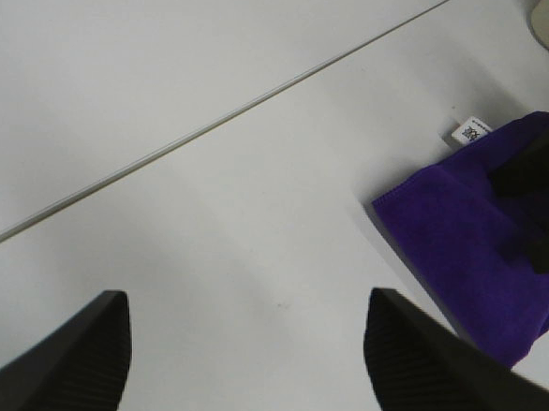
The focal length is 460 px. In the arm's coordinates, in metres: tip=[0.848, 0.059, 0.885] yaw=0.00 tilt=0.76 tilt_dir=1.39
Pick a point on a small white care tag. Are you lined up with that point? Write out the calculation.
Small white care tag: pixel (470, 131)
Spot straight below the gripper: (191, 357)
Gap right in the image ≈ 0.222 m
Gap up in the image ≈ 0.184 m
Image right, in the arm's axes = (cos(yaw), sin(yaw)) = (cos(0.00), sin(0.00)) = (1.000, 0.000)
Image up, in the arm's axes = (-sin(yaw), cos(yaw)) = (0.000, 1.000)
Move = gap right × image right + gap up × image up = 0.222 × (1.000, 0.000) + 0.184 × (0.000, 1.000) = (0.222, 0.184) m
Target = tip + move = (0.848, 0.059) + (0.222, 0.184) = (1.070, 0.243) m
Length of the move = √(0.222² + 0.184²) = 0.288 m
Lined up (within 0.02 m)? 0.288 ≥ 0.02, so no
